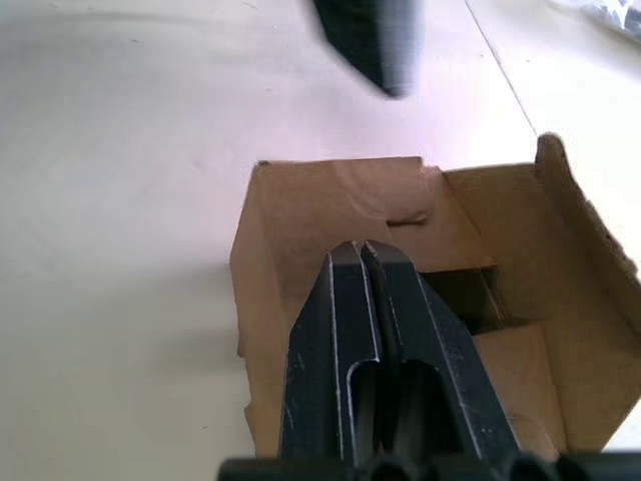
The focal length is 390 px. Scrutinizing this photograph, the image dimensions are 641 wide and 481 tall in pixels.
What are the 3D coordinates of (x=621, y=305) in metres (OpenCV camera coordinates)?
(0.064, 0.014, 0.083)

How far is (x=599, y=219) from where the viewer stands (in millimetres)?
86

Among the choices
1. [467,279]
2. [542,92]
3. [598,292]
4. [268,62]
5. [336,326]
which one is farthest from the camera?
[542,92]

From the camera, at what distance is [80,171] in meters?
0.152

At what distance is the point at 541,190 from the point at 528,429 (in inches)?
2.31

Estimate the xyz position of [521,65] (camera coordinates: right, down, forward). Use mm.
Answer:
(149, -128, 289)

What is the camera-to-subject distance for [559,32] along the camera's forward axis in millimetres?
327

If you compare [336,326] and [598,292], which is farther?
[598,292]

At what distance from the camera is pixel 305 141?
0.192 m

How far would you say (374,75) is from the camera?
10.6cm

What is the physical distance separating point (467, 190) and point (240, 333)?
0.294 ft

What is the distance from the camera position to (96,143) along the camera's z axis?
0.160 m

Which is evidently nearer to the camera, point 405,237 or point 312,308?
point 312,308

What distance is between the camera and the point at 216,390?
5.08 inches

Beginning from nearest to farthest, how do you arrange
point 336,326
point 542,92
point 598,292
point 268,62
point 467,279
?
point 336,326
point 598,292
point 467,279
point 268,62
point 542,92

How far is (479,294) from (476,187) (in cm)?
3.2

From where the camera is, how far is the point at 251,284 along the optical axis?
0.400 feet

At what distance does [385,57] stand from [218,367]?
0.358 feet

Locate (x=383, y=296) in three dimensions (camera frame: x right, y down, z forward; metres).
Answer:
(0.011, 0.011, 0.072)

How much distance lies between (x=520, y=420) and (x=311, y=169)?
0.276ft

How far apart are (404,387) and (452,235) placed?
0.216 feet

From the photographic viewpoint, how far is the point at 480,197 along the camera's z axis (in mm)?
119
